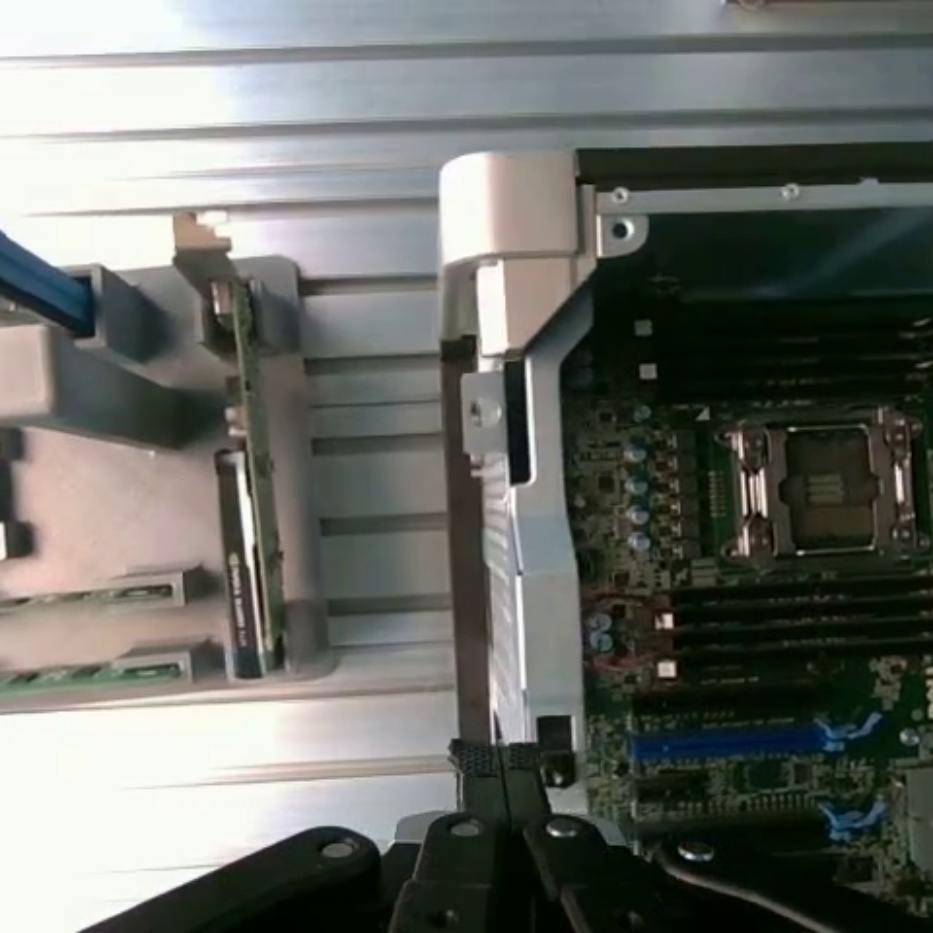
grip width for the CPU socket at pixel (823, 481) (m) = 0.085
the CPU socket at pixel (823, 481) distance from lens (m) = 0.365
